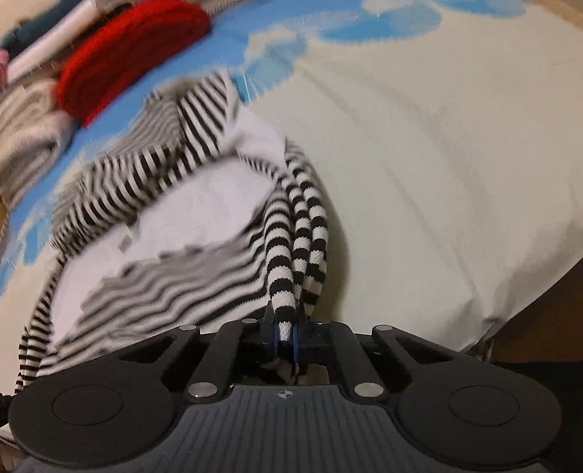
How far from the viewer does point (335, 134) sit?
278mm

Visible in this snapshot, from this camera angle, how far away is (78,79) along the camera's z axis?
599mm

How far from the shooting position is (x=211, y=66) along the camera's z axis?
533mm

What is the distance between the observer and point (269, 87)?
37.7 centimetres

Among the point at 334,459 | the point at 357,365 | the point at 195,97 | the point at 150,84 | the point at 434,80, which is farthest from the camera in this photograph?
the point at 150,84

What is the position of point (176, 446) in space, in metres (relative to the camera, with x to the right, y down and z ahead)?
(-0.021, 0.038, 0.037)

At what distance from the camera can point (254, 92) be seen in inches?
15.23

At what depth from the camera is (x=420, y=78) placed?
0.926 ft

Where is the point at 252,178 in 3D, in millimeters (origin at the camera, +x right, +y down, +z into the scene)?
(-38, -57, 272)

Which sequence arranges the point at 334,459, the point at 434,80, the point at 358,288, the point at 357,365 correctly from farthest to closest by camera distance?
1. the point at 434,80
2. the point at 358,288
3. the point at 357,365
4. the point at 334,459

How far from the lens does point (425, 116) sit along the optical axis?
25.1 cm

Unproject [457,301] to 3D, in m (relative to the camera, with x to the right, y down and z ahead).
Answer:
(0.112, 0.043, 0.162)

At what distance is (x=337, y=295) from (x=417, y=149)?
6.04 inches

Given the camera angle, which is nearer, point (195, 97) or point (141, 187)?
point (141, 187)

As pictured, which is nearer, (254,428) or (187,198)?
(254,428)

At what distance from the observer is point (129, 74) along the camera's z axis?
70.2 cm

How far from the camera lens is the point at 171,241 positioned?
0.865 feet

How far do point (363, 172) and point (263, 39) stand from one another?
484mm

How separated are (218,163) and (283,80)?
18.2 cm

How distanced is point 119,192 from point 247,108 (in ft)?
0.678

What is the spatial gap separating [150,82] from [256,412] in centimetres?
89.7

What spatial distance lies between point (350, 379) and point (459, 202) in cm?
19.2

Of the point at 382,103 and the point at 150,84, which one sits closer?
the point at 382,103
